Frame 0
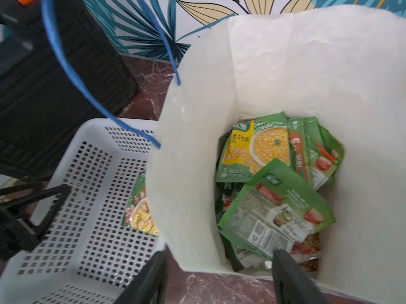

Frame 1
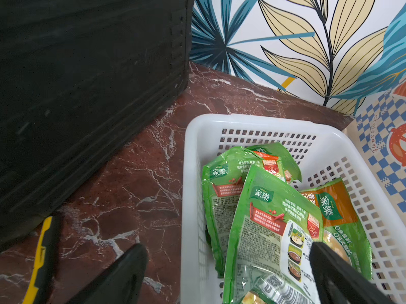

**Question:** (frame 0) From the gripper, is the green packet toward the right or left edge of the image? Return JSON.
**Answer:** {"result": "right"}

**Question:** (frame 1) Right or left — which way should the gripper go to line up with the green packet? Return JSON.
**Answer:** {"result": "right"}

